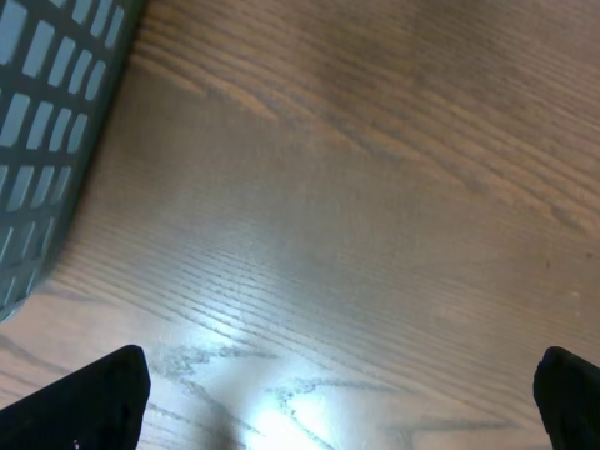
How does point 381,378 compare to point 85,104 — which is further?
point 381,378

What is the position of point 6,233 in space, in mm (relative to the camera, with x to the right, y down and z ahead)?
(-162, 5, 241)

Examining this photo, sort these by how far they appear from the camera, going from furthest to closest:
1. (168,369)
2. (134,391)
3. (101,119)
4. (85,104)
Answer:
(168,369)
(101,119)
(85,104)
(134,391)

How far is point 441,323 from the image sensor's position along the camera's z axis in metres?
0.338

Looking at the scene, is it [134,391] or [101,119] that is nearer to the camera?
[134,391]

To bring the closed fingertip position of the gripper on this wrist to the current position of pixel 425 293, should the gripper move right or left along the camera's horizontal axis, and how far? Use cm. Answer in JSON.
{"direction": "right", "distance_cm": 9.8}

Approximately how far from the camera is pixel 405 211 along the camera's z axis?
0.331 meters

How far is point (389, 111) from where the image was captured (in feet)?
1.065

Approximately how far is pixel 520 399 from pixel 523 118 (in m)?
0.247

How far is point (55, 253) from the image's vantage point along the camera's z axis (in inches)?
13.02

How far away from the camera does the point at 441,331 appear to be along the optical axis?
338 millimetres

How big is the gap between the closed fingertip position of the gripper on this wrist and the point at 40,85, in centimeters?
21.2

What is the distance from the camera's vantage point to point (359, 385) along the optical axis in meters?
0.344

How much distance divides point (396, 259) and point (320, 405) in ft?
0.464

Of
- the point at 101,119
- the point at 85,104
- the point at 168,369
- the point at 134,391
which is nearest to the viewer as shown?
the point at 134,391

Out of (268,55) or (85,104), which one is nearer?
(85,104)

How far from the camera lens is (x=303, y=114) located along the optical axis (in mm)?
326

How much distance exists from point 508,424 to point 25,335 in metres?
0.415

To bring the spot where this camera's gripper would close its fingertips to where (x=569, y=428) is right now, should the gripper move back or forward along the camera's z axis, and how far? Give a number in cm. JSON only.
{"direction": "back", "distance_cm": 1.7}

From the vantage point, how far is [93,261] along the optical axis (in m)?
0.340

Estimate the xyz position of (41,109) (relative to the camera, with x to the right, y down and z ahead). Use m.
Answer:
(-0.135, -0.061, 0.227)

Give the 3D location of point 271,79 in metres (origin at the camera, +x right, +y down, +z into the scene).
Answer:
(-0.021, -0.115, 0.325)

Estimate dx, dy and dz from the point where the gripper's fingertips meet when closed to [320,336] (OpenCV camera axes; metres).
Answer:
(0.009, 0.060, 0.246)

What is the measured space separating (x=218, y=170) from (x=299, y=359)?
17.0cm

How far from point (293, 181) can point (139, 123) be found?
0.128 m

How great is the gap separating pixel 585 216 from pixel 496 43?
16.7 centimetres

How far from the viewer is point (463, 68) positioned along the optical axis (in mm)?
320
